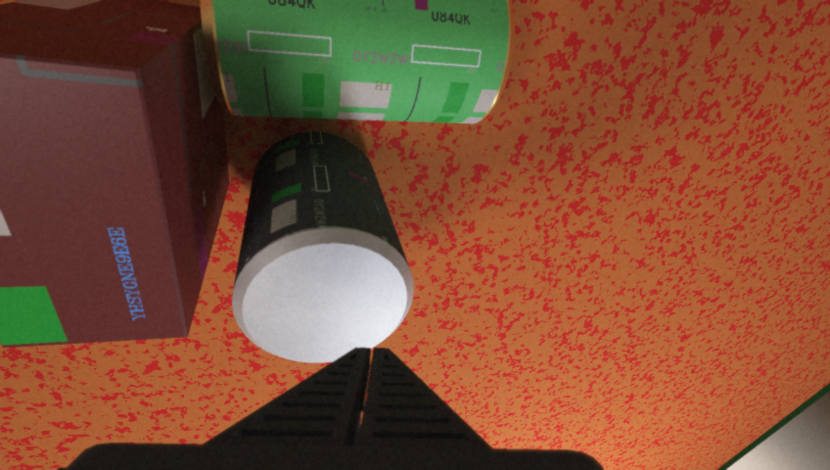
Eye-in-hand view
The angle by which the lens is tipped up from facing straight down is 37°.
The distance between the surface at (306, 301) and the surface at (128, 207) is 7.0 centimeters.
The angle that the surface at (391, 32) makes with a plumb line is 72°.
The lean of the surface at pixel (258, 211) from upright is 0°.
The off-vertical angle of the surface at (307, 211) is 0°.
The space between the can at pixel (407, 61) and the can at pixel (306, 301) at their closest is 1.9 centimeters.
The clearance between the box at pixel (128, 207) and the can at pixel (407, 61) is 0.4 centimeters.
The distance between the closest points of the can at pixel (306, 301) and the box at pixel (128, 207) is 1.3 centimeters.
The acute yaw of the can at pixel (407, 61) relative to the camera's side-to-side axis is 7°.
